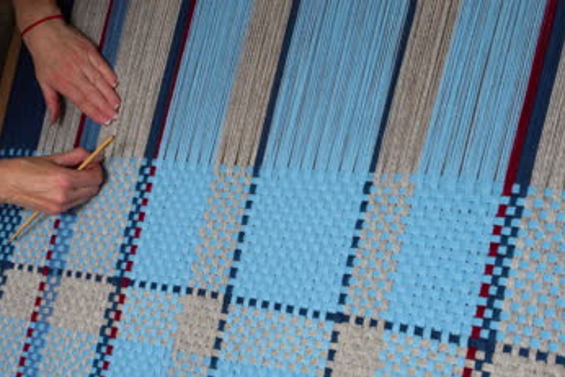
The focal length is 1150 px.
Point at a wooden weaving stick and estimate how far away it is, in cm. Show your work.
Position in the image: (80, 167)
Edges: (10, 240), (113, 136)
Size in pixels = √((113 - 10)² + (240 - 136)²) = 146 px
Actual size ≈ 20.0 cm
Depth = focal length × actual size / size in pixels = 1150 × 20.0 / 146 = 157.5 cm
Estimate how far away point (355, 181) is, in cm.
141.8
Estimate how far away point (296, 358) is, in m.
1.410
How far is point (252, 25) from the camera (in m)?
1.532
